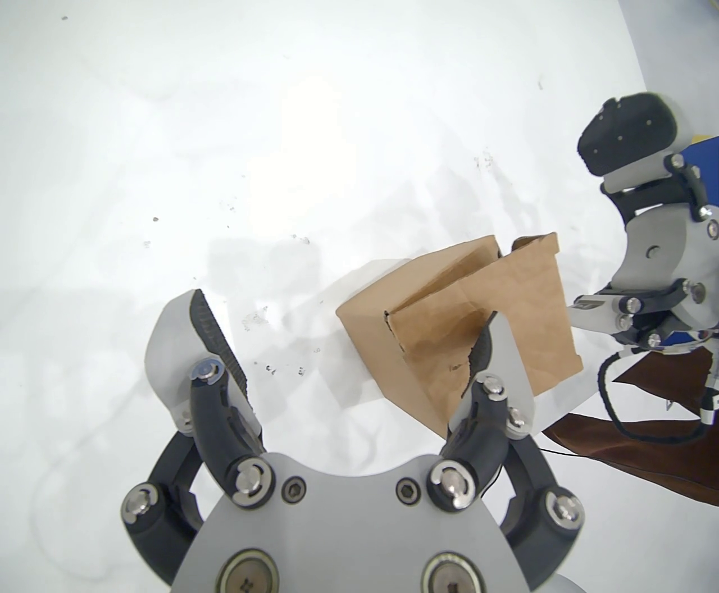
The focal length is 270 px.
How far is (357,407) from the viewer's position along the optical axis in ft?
0.667

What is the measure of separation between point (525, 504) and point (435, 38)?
33.0cm

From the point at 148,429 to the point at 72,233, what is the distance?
0.396 feet

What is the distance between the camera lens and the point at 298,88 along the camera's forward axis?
0.184m

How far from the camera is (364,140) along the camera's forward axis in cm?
20.2

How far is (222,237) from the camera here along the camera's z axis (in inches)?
6.65

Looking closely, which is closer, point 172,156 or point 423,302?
point 423,302

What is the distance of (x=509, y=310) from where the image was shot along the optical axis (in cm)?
12.5

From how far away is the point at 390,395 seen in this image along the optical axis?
0.622 ft

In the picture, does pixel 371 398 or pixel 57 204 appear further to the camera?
pixel 371 398

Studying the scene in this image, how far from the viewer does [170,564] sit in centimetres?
5.5

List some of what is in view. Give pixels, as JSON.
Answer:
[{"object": "carton", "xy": [476, 324]}]

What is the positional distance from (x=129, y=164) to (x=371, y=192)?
0.157 m

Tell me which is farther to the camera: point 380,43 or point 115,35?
point 380,43

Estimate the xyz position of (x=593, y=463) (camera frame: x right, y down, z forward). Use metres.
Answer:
(1.452, 0.952, 1.475)

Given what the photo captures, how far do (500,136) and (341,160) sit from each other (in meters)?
0.173

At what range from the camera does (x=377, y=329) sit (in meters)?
0.135

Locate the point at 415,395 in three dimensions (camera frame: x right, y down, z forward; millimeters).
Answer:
(35, 49, 141)
